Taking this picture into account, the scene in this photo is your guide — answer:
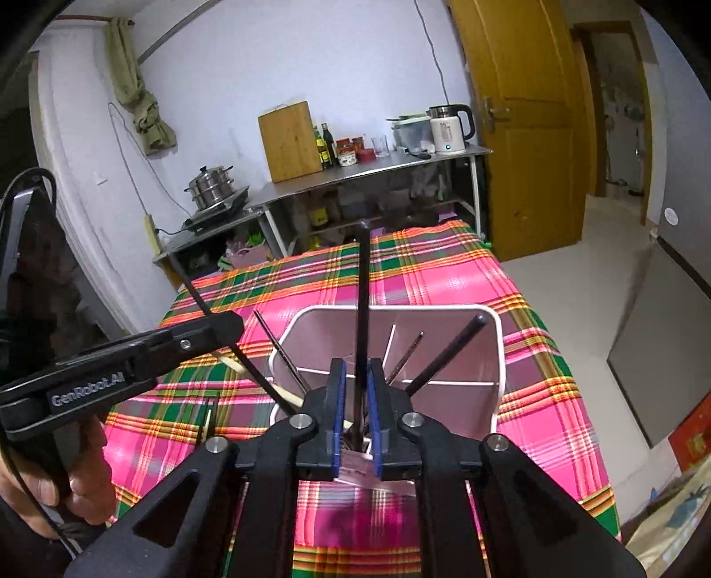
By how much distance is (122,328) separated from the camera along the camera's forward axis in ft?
3.714

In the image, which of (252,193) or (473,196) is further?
(252,193)

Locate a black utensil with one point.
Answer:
(362,303)

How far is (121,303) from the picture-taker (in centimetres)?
100.8

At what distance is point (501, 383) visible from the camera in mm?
125

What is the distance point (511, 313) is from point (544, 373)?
0.100m

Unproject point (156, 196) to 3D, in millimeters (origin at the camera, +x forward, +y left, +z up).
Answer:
(1244, 1168, 606)

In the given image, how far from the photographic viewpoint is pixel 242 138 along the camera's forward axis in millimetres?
1332

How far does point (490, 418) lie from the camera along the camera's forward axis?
134 millimetres

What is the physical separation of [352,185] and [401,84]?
691 mm

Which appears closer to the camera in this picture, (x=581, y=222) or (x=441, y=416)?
(x=441, y=416)

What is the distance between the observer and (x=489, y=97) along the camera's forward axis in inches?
36.48

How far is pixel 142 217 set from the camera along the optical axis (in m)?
1.122

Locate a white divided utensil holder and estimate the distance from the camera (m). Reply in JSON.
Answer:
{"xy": [498, 338], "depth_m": 0.143}

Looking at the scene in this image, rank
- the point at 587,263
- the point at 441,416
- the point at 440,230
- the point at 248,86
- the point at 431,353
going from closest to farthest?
the point at 441,416, the point at 431,353, the point at 440,230, the point at 248,86, the point at 587,263

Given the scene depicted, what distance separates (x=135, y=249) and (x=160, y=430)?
1232mm

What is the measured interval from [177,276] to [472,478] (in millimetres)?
1690

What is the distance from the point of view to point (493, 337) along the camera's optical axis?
152 mm

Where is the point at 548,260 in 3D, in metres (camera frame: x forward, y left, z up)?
(1.385, -1.224, 0.238)
